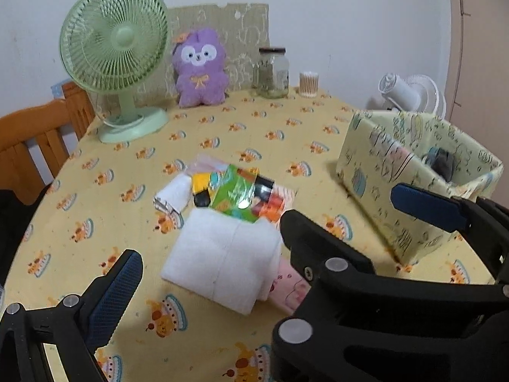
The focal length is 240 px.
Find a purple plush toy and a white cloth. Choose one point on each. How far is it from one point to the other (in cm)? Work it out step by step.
Purple plush toy: at (198, 58), depth ≈ 52.6 cm
White cloth: at (224, 257), depth ≈ 17.9 cm
Offset in the image plane ≈ 38.7 cm
Depth offset = 52.6 - 17.9 = 34.7 cm
Distance = sqrt(offset in the image plane^2 + depth offset^2) = sqrt(38.7^2 + 34.7^2) = 52.0 cm
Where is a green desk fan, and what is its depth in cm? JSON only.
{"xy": [114, 34], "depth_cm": 29.1}
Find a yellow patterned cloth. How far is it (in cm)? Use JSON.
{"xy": [179, 352], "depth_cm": 14.3}
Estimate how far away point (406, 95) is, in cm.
60.4
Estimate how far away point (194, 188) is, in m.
0.249
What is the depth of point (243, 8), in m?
0.540
